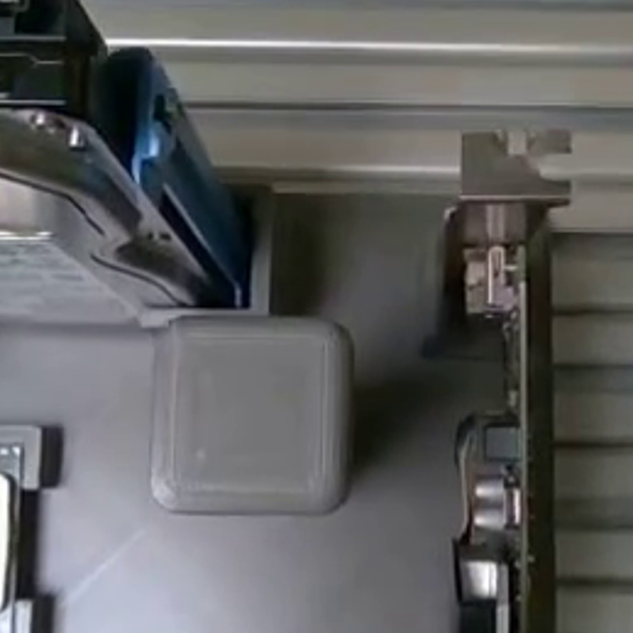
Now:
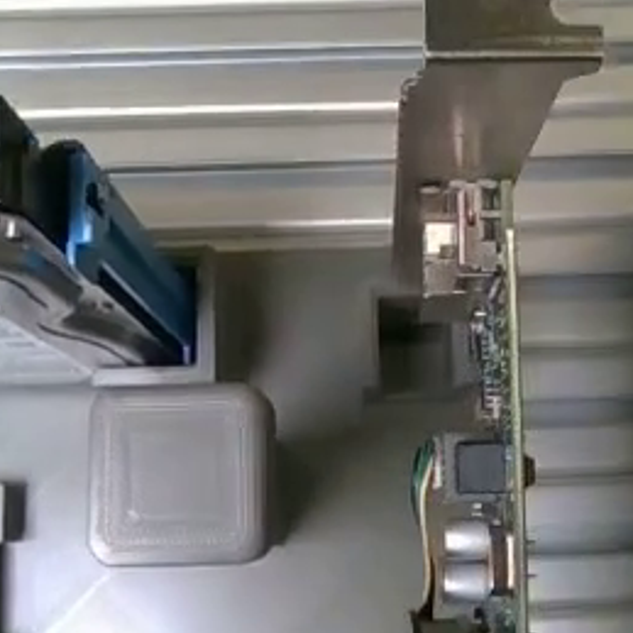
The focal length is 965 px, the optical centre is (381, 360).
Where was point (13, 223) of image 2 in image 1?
[77, 130]
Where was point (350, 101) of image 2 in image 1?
[416, 41]
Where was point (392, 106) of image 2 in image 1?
[460, 48]
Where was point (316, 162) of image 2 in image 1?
[378, 104]
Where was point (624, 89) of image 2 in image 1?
out of view
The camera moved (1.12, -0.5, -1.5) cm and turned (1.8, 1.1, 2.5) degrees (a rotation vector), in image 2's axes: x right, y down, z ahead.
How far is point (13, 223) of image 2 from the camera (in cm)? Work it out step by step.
Same point in image 1: (77, 130)
Lens distortion: small
Corrected for the turn = (77, 130) rotated by (-1.8, -1.1, -2.5) degrees = (50, 174)
Parallax in y = 174 − 223 = -49 px
Pixels from centre = 174 − 360 = -186 px
Depth = (focal length × move down − pixels from centre × move ahead) / parallax = (965 × (-0.5) − (-186) × (-1.5)) / (-49) = (-482.5 − 279) / (-49) = -761.5 / (-49) = 15.5 cm
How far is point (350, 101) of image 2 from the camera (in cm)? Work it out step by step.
Same point in image 1: (416, 41)
Lens distortion: small
Corrected for the turn = (416, 41) rotated by (-1.8, -1.1, -2.5) degrees = (384, 74)
Parallax in x = 384 − 350 = 34 px
Pixels from centre = 384 − 381 = 3 px
Depth = (focal length × move right − pixels from centre × move ahead) / parallax = (965 × 1.12 − 3 × (-1.5)) / 34 = (1080.8 − (-4.5)) / 34 = 1085.3 / 34 = 31.9 cm
